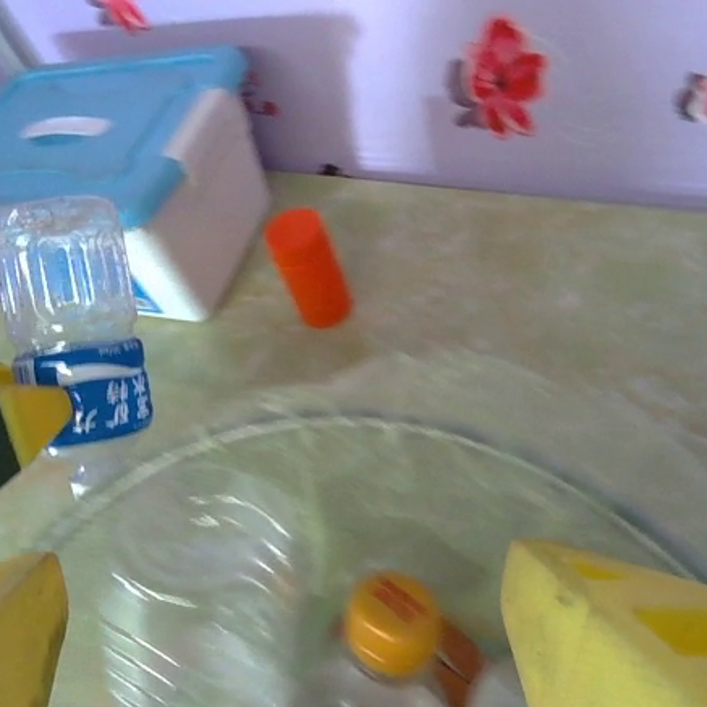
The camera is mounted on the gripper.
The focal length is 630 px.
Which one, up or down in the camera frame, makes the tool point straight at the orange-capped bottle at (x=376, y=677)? Go down to aim at the orange-capped bottle at (x=376, y=677).
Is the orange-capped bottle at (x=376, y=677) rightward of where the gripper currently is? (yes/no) yes
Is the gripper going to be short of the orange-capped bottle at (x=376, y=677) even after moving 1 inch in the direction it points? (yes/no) yes
